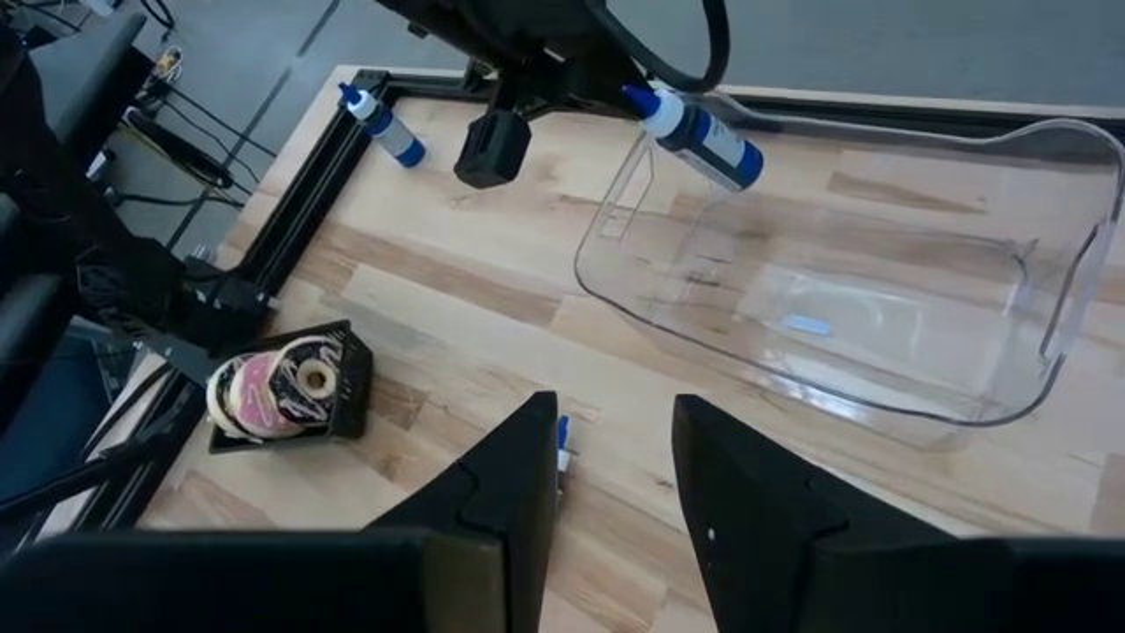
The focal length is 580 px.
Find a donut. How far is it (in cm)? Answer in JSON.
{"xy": [306, 363], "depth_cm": 52.8}
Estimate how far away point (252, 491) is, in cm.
57.4
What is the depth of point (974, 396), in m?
0.35
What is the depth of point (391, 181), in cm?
68.5
